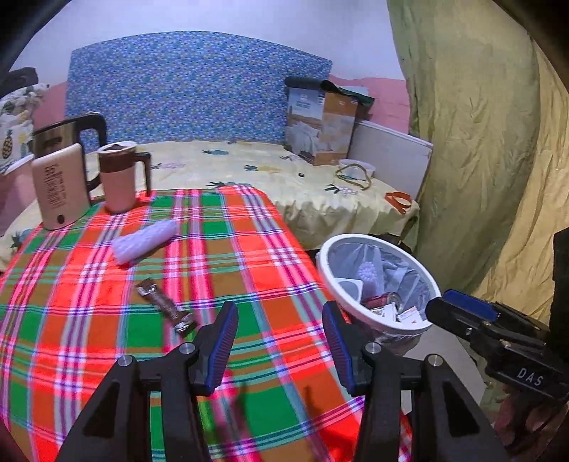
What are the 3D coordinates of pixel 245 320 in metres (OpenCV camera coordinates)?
(-0.038, 0.076, 0.221)

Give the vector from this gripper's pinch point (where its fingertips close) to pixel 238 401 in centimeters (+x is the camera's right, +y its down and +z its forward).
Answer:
(-3.6, 9.3, 1.7)

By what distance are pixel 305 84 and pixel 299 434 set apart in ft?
4.66

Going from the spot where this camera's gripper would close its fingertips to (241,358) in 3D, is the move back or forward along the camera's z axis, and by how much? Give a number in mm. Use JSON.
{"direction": "forward", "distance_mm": 53}

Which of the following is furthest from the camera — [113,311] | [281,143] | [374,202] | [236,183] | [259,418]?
[281,143]

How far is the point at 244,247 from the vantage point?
1.056ft

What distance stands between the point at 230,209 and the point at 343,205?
47.3cm

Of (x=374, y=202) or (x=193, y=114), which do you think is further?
(x=193, y=114)

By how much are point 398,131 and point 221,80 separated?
3.622 ft

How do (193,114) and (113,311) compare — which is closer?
(113,311)

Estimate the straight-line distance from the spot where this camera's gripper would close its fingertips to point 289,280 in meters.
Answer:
0.15

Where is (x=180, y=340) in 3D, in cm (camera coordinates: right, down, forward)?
(-9.8, 9.0, 18.3)

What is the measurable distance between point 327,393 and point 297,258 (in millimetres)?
199

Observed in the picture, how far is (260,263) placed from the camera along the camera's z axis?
29.9 cm

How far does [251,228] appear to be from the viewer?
37.0 centimetres

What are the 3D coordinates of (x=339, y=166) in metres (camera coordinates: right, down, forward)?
(0.358, -0.512, 1.264)

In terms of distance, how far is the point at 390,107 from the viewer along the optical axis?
3.295 feet

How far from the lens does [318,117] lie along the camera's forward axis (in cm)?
107.4

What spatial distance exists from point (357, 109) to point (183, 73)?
1.12 metres

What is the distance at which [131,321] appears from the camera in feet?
0.60

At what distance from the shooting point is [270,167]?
0.97m

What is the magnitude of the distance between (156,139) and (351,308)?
1.41 metres

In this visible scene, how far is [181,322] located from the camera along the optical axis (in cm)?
18.9

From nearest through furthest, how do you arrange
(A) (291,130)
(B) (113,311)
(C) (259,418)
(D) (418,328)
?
(C) (259,418) → (B) (113,311) → (D) (418,328) → (A) (291,130)

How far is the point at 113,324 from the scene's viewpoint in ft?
0.56

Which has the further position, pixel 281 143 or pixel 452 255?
pixel 281 143

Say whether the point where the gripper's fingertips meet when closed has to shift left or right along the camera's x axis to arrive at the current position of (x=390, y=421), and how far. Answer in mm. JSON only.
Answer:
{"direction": "right", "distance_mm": 33}
